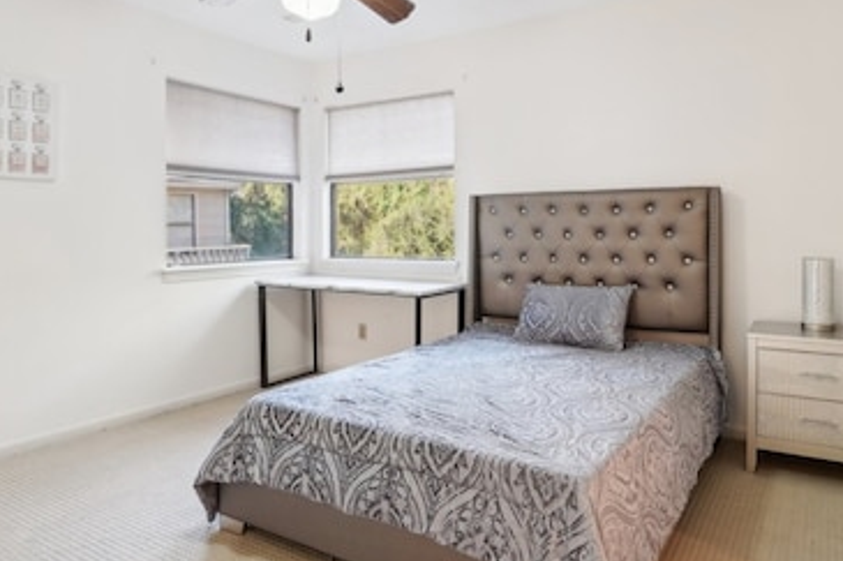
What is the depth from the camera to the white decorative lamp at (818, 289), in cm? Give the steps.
Edges: (818, 256), (818, 331)
Physical size across the line of sight ~ 34.1 cm
Apparent size = 331 - 256 = 75 px
Focal length ~ 630 px
Distance = focal length * physical size / apparent size = 630 * 34.1 / 75 = 286.4 cm
